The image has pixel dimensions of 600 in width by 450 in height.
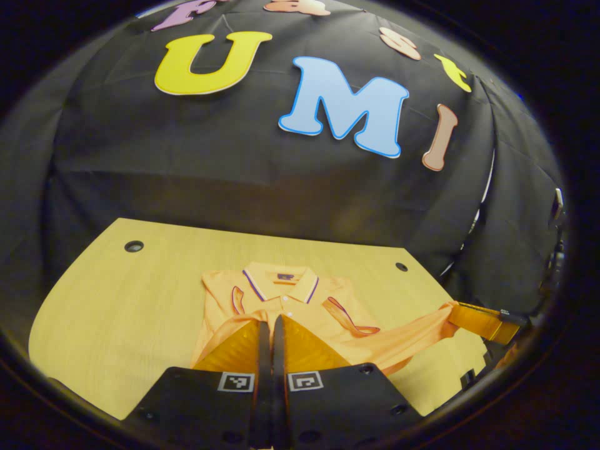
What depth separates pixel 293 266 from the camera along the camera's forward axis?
508mm

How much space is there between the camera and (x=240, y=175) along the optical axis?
53.0 cm

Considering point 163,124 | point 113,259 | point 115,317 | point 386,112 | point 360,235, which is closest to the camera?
point 115,317

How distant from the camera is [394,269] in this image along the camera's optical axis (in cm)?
64.1

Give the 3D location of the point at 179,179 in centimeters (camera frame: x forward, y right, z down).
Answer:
(49.3, -34.8, -15.5)

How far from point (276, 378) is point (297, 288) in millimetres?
382

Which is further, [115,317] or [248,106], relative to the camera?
[248,106]

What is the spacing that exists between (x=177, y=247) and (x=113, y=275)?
0.204m

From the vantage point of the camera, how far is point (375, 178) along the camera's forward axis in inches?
24.35

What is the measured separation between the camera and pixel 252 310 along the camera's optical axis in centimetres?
35.4

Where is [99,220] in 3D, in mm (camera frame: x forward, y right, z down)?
(466, -745, -27)

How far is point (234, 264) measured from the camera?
1.556 ft

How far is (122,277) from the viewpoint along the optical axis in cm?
30.1

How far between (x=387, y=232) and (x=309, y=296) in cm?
49.2

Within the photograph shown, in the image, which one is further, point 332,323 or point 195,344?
point 332,323

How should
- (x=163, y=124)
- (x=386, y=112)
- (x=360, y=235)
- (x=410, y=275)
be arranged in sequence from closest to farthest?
1. (x=163, y=124)
2. (x=386, y=112)
3. (x=410, y=275)
4. (x=360, y=235)

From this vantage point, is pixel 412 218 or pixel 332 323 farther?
pixel 412 218

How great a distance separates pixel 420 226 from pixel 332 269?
1.686ft

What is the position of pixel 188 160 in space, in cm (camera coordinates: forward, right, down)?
(47.9, -31.1, -21.3)

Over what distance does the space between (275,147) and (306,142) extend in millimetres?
90

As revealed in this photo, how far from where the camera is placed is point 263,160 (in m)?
0.525

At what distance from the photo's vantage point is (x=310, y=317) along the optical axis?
37.4 cm

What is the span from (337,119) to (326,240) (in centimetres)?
46.3
